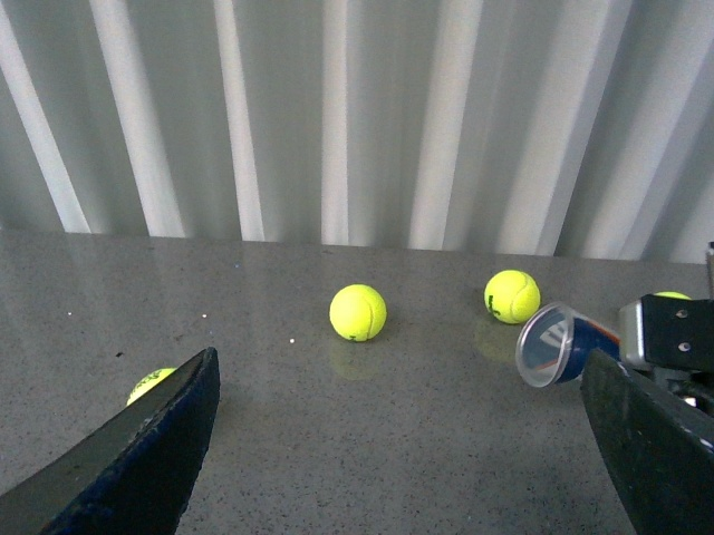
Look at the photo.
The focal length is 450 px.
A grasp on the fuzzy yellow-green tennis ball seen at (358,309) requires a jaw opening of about 6.5 centimetres.
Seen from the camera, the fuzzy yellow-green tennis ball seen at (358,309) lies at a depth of 50.9 centimetres.
